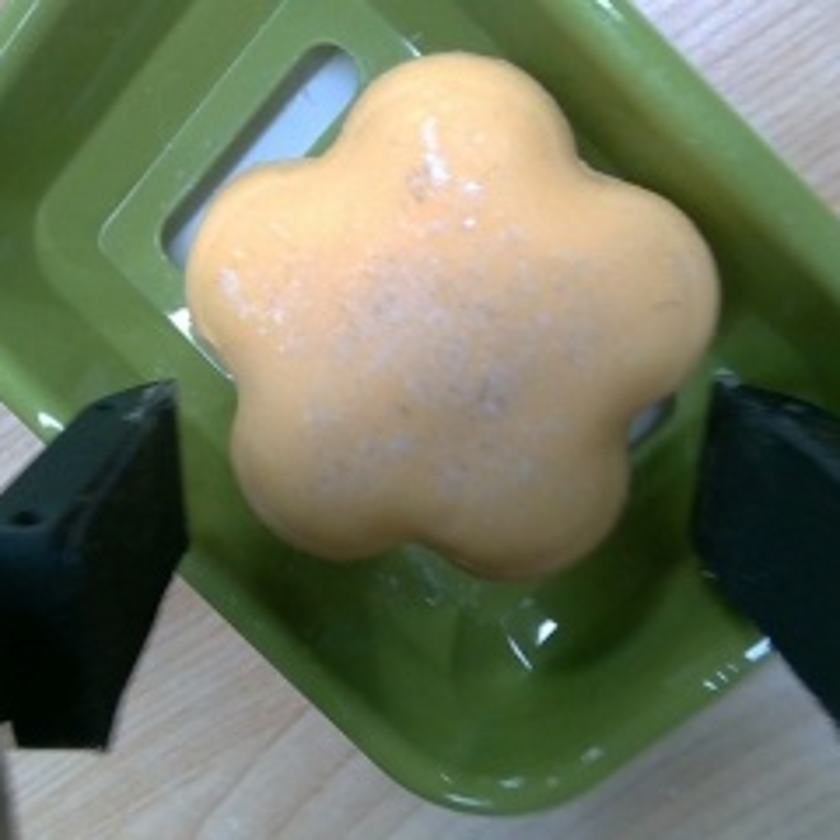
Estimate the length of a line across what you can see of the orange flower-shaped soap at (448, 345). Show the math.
Actual span ≈ 5.4 cm
Edges: (255, 171), (625, 503)
Span in pixels = √((625 - 255)² + (503 - 171)²) = 497 px
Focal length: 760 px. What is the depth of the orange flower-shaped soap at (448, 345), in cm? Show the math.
Depth = focal length · actual span / span in pixels = 760 · 5.4 / 497 = 8.3 cm
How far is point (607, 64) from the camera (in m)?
0.084
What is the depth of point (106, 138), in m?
0.121
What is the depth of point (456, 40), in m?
0.117
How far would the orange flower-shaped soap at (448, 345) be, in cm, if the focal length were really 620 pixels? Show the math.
Depth = focal length · actual span / span in pixels = 620 · 5.4 / 497 = 6.7 cm
